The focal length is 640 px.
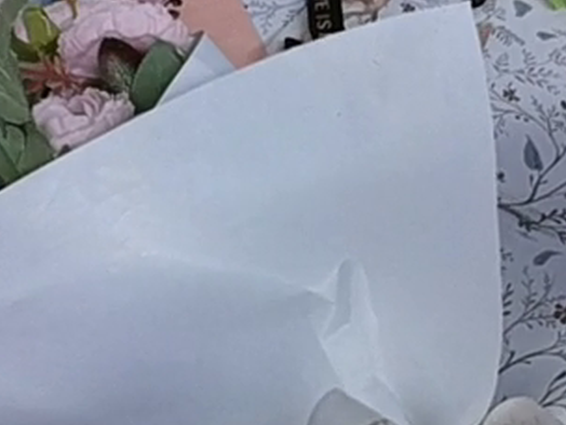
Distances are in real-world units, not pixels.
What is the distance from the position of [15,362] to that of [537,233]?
30.6cm

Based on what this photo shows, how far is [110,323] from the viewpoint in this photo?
0.21 metres

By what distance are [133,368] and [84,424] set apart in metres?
0.03

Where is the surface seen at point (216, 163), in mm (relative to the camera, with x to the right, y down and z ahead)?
(-23, -17, 217)

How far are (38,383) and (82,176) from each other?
70mm

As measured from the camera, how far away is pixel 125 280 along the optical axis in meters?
0.21

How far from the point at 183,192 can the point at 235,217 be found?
0.067 ft

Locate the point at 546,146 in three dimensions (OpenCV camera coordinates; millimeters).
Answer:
(185, -49, 421)

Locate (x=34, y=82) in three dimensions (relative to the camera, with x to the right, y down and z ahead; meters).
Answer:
(-0.125, -0.066, 0.300)

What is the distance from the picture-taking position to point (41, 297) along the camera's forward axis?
0.20 m

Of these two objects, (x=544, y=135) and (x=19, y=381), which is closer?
(x=19, y=381)

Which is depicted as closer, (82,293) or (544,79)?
(82,293)

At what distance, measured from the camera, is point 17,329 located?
0.646ft

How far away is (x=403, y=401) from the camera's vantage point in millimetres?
234

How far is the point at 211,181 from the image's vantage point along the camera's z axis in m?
0.22

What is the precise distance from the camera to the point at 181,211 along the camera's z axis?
0.22m

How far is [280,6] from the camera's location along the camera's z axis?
18.54 inches

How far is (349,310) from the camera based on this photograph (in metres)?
0.24

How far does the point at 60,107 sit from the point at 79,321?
4.29 inches

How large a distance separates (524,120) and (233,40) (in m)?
0.21
